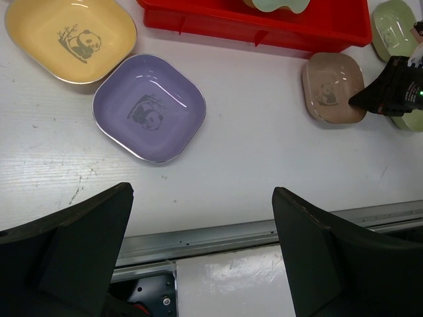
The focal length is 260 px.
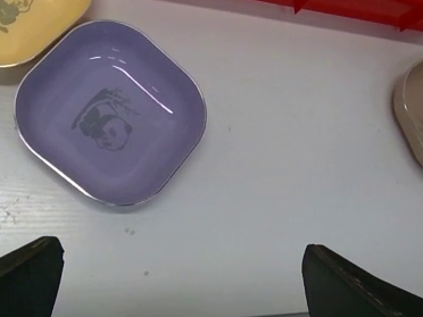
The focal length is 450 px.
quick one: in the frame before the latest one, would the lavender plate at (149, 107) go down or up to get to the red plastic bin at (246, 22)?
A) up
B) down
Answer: A
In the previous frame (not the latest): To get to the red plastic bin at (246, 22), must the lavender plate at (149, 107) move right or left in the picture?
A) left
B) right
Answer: B
